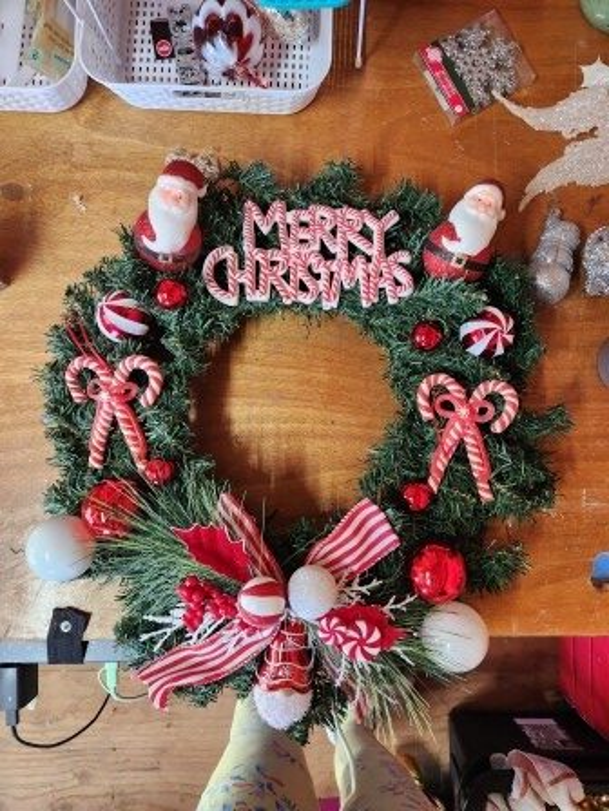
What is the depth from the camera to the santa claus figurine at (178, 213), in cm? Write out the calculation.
Edges: (185, 154), (160, 270)
Physical size parallel to the image plane ~ 13.4 cm
Size in the image = sqrt((185 - 160)**2 + (270 - 154)**2) = 119 px
Focal length ~ 540 px
Distance = focal length * physical size / size in the image = 540 * 13.4 / 119 = 60.8 cm
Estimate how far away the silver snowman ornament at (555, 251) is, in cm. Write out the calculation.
Edges: (560, 211), (540, 299)
Physical size parallel to the image plane ~ 11.2 cm
Size in the image = sqrt((560 - 540)**2 + (299 - 211)**2) = 90 px
Distance = focal length * physical size / size in the image = 540 * 11.2 / 90 = 67.2 cm
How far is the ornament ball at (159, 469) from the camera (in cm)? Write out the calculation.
Edges: (144, 471), (174, 471)
Physical size parallel to the image plane ~ 3.3 cm
Size in the image = 174 - 144 = 30 px
Distance = focal length * physical size / size in the image = 540 * 3.3 / 30 = 59.4 cm
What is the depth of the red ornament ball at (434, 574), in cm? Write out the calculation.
Edges: (436, 543), (436, 604)
Physical size parallel to the image plane ~ 6.7 cm
Size in the image = 604 - 543 = 61 px
Distance = focal length * physical size / size in the image = 540 * 6.7 / 61 = 59.3 cm
